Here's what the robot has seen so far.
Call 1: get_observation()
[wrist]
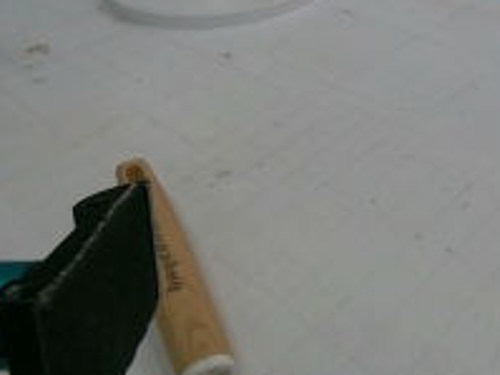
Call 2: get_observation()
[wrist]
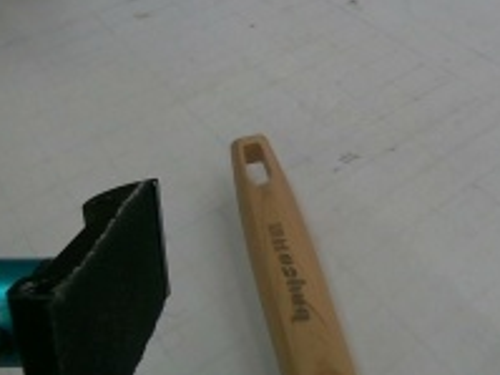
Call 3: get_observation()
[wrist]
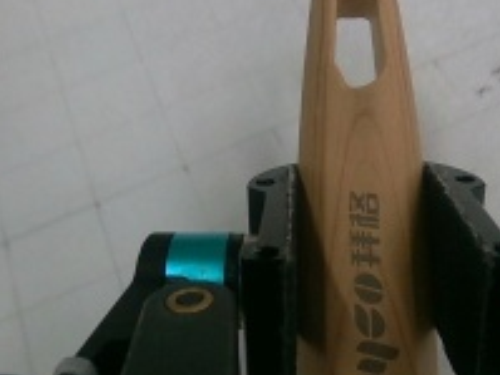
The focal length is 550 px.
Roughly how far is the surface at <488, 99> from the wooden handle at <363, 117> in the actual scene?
3 inches.

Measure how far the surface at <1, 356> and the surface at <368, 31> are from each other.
5 inches.

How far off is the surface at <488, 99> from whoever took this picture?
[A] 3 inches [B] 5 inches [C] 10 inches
B

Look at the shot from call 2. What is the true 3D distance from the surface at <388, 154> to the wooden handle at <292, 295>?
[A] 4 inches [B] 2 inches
A

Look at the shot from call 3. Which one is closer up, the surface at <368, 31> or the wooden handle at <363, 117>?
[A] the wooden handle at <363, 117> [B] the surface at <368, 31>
A

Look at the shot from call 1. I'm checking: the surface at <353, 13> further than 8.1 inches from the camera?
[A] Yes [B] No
A

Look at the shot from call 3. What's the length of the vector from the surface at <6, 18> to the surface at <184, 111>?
3 inches.

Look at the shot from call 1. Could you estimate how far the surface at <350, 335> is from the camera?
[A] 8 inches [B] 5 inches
A

